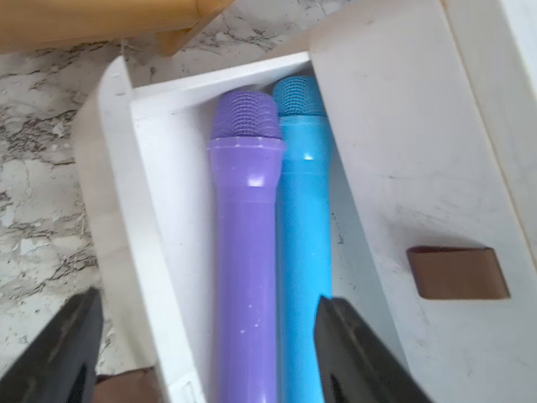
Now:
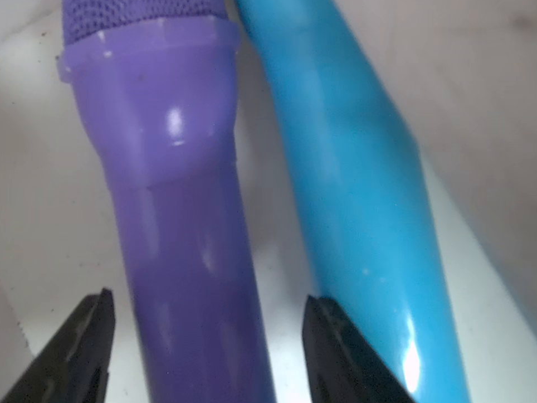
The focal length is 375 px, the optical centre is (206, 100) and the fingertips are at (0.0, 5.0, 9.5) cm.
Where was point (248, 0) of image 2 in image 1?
[289, 140]
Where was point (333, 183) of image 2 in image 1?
[303, 217]
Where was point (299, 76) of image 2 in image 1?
[301, 175]
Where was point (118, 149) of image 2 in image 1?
[238, 183]
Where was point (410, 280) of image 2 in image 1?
[325, 258]
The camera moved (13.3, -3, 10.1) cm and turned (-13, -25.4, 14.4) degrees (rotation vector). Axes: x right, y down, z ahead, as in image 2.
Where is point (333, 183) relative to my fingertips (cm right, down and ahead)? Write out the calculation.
Same point in image 1: (303, 217)
Lens distortion: small
Corrected for the turn = (303, 217) rotated by (13, 25.4, -14.4) degrees = (533, 89)
Parallax in x = 533 - 333 = 200 px
Pixels from centre = 533 - 206 = 327 px
Depth = (focal length × move right - pixels from centre × move ahead) / parallax = (375 × 13.3 - 327 × 10.1) / 200 = (4987.5 - 3302.7) / 200 = 1684.8 / 200 = 8.4 cm
Right of the camera ≈ 2.8 cm
Down from the camera ≈ 1.7 cm
Offset = (right, down, depth) - fingertips = (2.8, 1.7, 8.4) - (0.0, 5.0, 9.5) = (2.8, -3.3, -1.1) cm
Between the fingers? no
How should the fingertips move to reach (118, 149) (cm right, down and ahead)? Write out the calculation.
Same point in image 1: (238, 183)
Lens distortion: small
Corrected for the turn = (238, 183) rotated by (13, 25.4, -14.4) degrees = (433, 67)
Parallax in x = 433 - 118 = 315 px
Pixels from centre = 433 - 206 = 227 px
Depth = (focal length × move right - pixels from centre × move ahead) / parallax = (375 × 13.3 - 227 × 10.1) / 315 = (4987.5 - 2292.7) / 315 = 2694.8 / 315 = 8.6 cm
Right of the camera = (x - centre x) × depth / focal length = (118 - 206) × 8.6 / 375 = -2.0 cm
Down from the camera = (y - centre y) × depth / focal length = (149 - 100) × 8.6 / 375 = 1.1 cm
Offset = (right, down, depth) - fingertips = (-2.0, 1.1, 8.6) - (0.0, 5.0, 9.5) = (-2.0, -3.9, -0.9) cm
Between the fingers? no
